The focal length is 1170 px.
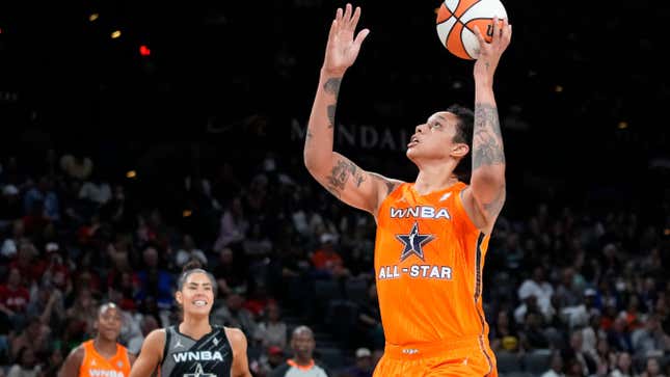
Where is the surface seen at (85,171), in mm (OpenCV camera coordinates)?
(-3568, -238, 16750)

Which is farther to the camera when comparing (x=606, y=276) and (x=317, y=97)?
(x=606, y=276)

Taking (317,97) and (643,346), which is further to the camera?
(643,346)

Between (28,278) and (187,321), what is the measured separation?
6.23 meters

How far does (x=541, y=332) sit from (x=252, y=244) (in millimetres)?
4238

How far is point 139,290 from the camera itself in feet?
45.5

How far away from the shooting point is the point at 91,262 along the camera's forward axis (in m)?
14.3

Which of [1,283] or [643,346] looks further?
[643,346]

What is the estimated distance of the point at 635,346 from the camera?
55.8ft

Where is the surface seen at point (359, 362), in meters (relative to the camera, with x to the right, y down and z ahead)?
(0.30, 2.07, 13.90)

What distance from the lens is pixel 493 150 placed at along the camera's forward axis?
470cm

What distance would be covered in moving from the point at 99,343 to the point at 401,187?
4.90 meters

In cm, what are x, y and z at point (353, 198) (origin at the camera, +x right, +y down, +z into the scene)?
(8, 5, 527)

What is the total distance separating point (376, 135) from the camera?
21.7 m

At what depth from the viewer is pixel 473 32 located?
17.1ft

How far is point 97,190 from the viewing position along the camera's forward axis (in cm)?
1642

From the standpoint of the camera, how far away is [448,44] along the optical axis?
5.44 metres

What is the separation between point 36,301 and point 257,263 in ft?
13.1

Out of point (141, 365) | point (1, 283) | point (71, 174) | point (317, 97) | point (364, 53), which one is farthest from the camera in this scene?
point (364, 53)

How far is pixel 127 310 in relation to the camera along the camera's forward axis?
13.4 m

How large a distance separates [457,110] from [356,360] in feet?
31.1

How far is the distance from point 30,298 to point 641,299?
992cm

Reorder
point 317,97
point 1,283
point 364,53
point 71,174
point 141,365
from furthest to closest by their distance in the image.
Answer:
1. point 364,53
2. point 71,174
3. point 1,283
4. point 141,365
5. point 317,97
